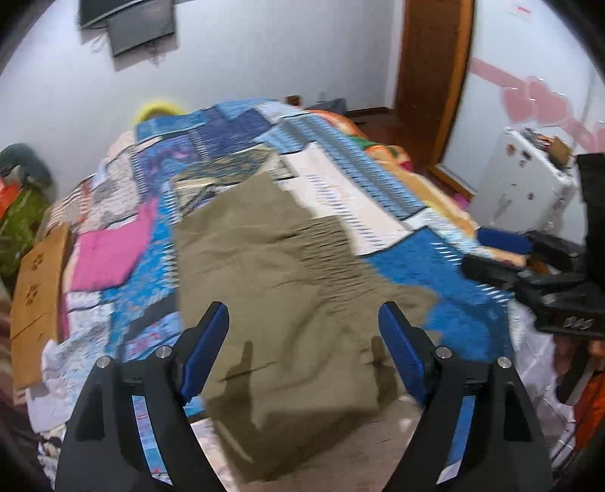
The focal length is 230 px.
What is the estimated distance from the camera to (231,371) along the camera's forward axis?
5.80 inches

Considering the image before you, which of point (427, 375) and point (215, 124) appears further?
point (215, 124)

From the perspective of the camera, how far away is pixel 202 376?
73mm

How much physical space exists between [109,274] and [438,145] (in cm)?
165.2

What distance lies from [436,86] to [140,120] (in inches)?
91.75

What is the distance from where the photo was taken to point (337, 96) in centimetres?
174.4

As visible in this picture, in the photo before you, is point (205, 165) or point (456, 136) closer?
point (205, 165)

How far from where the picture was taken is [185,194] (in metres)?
0.376

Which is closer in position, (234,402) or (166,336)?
(234,402)

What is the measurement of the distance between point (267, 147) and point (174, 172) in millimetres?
261

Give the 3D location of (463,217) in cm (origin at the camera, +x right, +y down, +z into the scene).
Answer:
(33.8, -5.7, 40.1)

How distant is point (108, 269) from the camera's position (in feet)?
1.113

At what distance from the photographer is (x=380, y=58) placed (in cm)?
158.5

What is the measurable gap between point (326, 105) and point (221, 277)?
170.0 cm

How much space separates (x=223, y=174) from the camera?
0.399 meters

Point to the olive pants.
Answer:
[287, 273]

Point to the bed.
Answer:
[435,288]

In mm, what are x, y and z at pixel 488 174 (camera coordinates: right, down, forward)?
(821, -308, 744)

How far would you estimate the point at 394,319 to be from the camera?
3.87 inches
